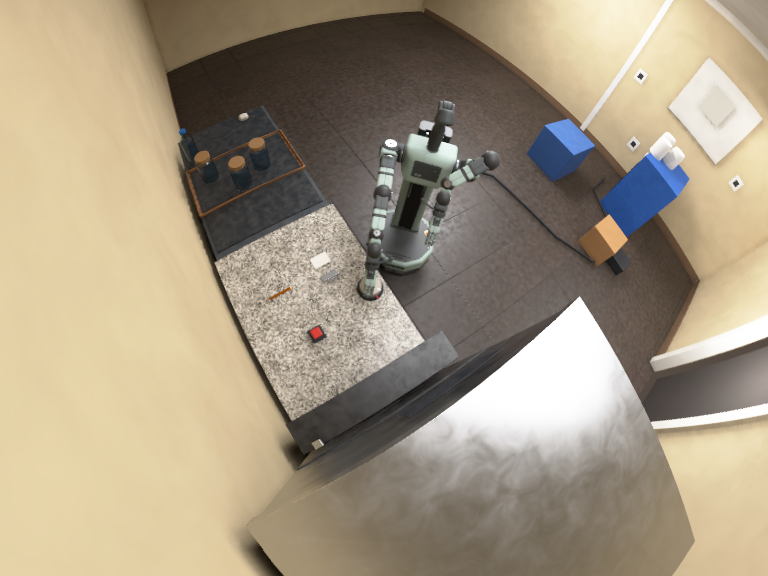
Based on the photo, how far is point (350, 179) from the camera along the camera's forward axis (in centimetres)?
290.9

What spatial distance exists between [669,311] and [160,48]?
789.3cm

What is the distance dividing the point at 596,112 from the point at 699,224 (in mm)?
2144

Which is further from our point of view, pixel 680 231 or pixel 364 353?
pixel 680 231

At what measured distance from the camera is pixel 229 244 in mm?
1592

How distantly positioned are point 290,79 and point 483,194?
2867mm

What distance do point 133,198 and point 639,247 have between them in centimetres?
467.1

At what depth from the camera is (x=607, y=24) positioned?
7.976 feet

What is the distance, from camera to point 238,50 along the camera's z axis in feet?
12.196

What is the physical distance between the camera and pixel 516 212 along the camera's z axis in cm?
302.1

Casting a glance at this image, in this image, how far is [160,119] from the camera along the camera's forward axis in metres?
1.655

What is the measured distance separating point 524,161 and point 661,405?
304.5 centimetres

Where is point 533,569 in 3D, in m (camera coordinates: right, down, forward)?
(0.256, 0.482, 0.358)

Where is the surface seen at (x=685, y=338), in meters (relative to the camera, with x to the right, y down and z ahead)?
(3.268, 0.547, 2.369)

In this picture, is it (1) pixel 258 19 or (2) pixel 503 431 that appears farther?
(1) pixel 258 19

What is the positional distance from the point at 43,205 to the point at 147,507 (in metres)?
0.430

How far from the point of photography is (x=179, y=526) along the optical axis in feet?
0.873

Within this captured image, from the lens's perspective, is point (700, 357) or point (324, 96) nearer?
point (700, 357)

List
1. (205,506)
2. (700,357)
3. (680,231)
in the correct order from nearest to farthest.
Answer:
(205,506), (700,357), (680,231)

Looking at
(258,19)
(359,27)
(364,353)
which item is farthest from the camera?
(359,27)

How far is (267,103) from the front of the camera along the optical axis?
3.234 m

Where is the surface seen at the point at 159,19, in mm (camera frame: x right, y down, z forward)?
(-3175, -3797, 2597)

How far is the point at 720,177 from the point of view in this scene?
2209mm
